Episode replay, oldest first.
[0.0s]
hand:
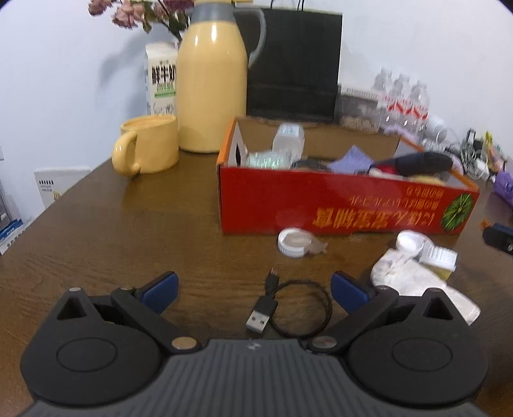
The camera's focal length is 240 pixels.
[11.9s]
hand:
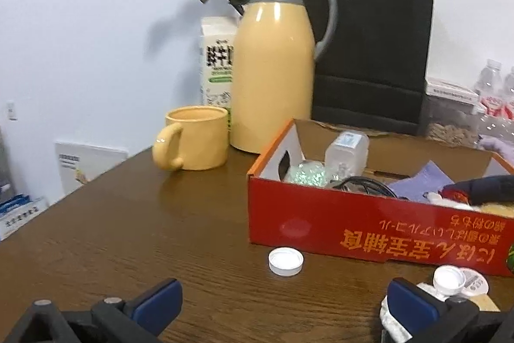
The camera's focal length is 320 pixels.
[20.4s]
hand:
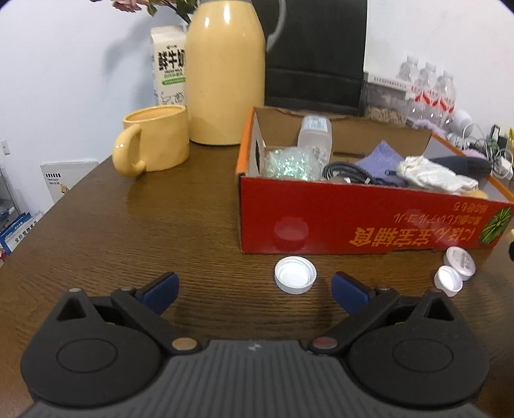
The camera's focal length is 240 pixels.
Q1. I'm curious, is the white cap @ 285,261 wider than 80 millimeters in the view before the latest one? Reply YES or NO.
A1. NO.

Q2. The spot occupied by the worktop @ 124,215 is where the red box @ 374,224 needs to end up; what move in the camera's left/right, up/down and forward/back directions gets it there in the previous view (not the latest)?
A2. Left by 261 millimeters, up by 3 millimeters and forward by 67 millimeters.

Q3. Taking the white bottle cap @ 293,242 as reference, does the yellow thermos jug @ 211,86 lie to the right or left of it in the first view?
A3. Left.

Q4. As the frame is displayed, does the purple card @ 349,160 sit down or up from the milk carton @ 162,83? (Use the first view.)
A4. Down.

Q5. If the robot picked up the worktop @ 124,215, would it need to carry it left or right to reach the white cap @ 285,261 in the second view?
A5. Right.

